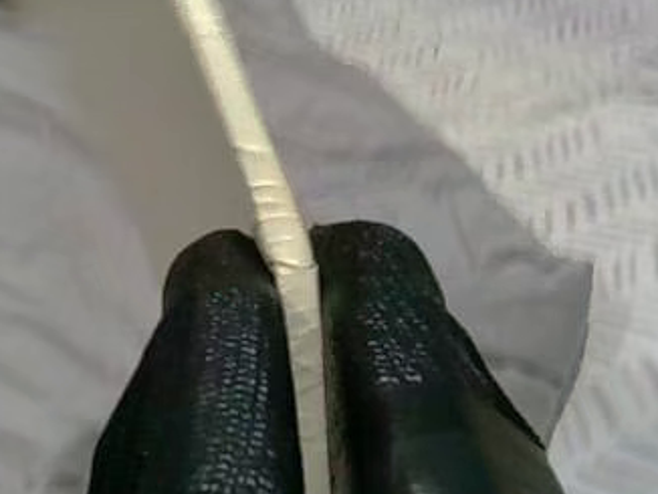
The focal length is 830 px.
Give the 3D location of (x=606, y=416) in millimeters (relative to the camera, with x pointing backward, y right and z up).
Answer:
(-455, 142, -87)

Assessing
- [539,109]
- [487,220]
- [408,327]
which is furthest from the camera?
[539,109]

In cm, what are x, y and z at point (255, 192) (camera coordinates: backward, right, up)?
(-8.6, -0.8, 0.6)

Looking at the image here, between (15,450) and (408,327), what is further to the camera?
(15,450)

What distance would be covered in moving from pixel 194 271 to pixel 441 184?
0.50m

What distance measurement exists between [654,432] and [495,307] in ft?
0.32

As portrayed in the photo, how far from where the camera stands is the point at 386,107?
2.239ft

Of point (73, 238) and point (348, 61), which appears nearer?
point (73, 238)

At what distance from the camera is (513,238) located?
1.702 feet

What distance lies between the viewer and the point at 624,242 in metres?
0.57

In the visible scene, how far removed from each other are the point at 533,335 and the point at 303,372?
39.6 cm

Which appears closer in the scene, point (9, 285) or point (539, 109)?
point (9, 285)

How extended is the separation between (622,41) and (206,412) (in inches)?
32.00

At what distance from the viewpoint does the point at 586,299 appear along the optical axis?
0.50 metres

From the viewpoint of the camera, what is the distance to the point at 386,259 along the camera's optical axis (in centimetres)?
7.8

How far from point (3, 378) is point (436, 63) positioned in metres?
0.51

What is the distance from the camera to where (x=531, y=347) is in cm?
45.0

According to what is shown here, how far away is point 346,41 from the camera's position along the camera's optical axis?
0.83m

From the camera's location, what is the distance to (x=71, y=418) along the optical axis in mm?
413

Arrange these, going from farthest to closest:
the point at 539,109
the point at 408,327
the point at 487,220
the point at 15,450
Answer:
1. the point at 539,109
2. the point at 487,220
3. the point at 15,450
4. the point at 408,327

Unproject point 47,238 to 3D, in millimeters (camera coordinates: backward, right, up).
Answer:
(-540, -191, 5)

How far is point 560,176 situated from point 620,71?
18.0 cm

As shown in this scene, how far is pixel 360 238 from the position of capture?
0.08m
